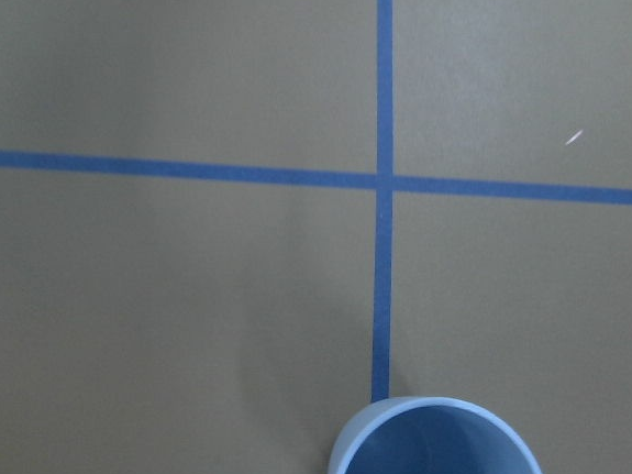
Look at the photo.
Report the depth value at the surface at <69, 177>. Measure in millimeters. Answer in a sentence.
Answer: The z-distance from the camera to the surface at <69, 177> is 332 mm.
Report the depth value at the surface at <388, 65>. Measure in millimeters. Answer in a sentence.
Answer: The z-distance from the camera to the surface at <388, 65> is 359 mm.
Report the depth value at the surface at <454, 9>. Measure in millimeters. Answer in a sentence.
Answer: The z-distance from the camera to the surface at <454, 9> is 371 mm.
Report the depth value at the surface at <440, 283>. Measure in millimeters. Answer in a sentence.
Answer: The z-distance from the camera to the surface at <440, 283> is 323 mm.
